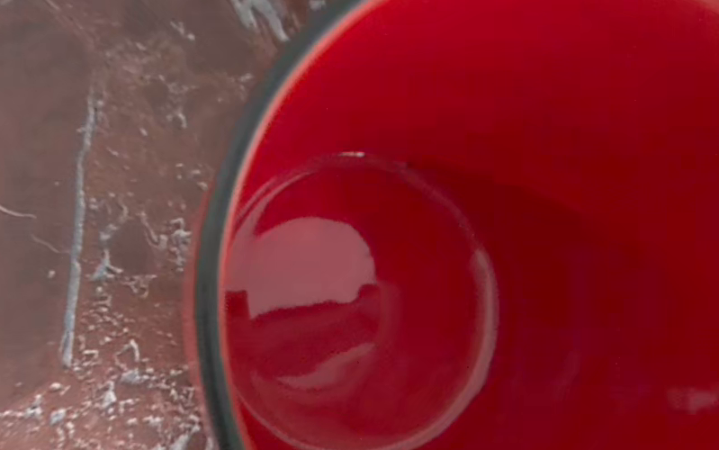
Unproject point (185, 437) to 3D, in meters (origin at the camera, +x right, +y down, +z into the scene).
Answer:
(-0.044, 0.051, 0.148)

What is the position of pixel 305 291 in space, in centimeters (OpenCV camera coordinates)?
(-1.4, 1.5, 15.3)

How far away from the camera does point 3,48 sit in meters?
0.144

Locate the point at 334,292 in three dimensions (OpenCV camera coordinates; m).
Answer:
(-0.007, 0.016, 0.155)

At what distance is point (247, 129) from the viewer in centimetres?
7.6

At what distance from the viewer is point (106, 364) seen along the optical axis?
0.470 feet

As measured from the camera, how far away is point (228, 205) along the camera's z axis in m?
0.074

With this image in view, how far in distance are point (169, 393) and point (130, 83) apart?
3.04 inches

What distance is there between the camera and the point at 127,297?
147mm

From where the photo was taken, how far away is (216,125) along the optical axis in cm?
16.0

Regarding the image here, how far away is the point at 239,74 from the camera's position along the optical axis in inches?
6.46

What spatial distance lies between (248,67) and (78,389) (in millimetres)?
91

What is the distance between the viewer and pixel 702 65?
0.345 feet

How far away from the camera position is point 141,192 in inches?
5.97
